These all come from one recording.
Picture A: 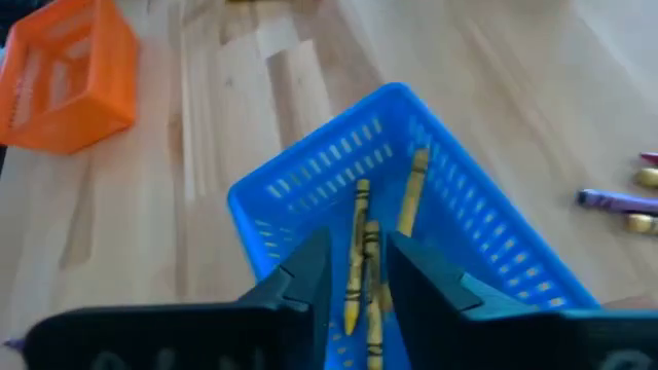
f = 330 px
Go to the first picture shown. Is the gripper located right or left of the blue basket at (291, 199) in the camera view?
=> Right
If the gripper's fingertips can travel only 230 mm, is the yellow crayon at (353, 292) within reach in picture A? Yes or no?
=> Yes
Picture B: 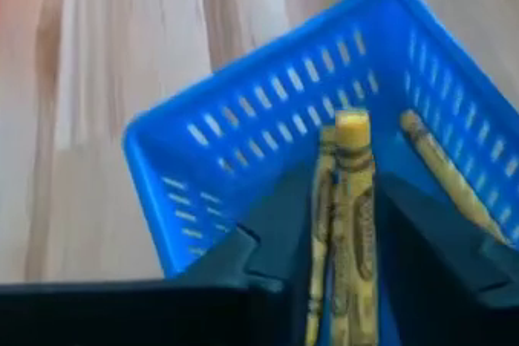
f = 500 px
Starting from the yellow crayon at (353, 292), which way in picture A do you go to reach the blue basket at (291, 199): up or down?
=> Up
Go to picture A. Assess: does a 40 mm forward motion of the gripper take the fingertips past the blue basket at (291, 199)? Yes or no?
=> No
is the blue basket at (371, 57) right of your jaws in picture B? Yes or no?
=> Yes
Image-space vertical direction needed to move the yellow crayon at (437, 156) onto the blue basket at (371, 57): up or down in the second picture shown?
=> Up
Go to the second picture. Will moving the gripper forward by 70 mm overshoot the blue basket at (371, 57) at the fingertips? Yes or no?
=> No
